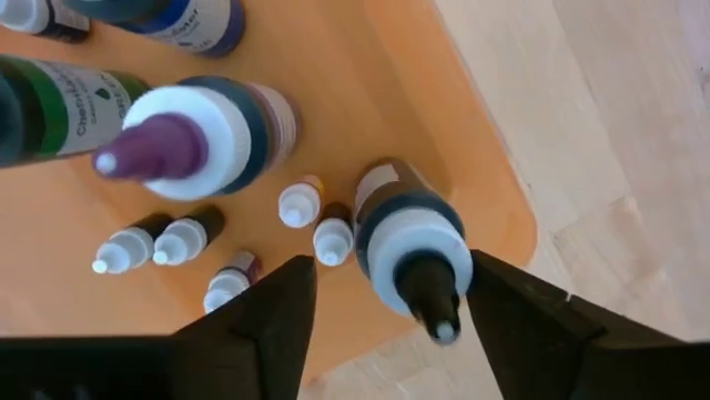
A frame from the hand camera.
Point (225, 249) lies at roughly 191 millimeters from the camera.
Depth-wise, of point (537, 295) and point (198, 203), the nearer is point (537, 295).
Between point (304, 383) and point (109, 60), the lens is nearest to point (109, 60).
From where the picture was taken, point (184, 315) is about 200 millimeters away.
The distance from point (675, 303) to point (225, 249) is 252 millimeters.
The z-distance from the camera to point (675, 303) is 200 millimeters.
